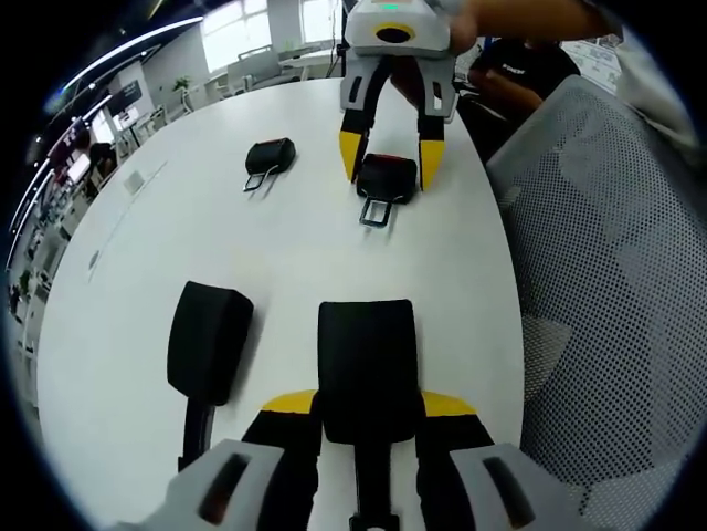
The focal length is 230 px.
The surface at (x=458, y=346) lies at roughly 14.0 cm from the camera.
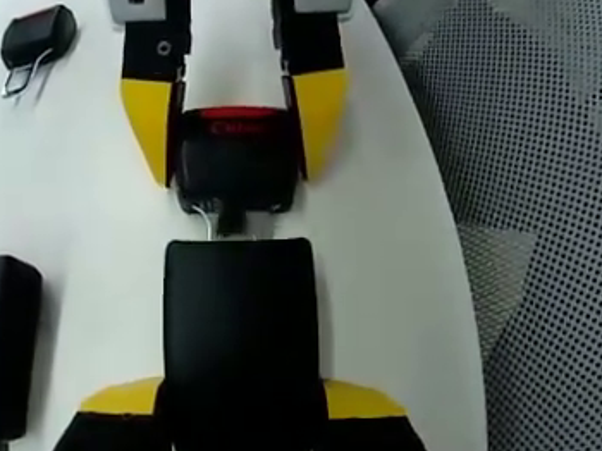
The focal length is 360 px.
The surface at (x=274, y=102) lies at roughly 19.2 cm from the camera.
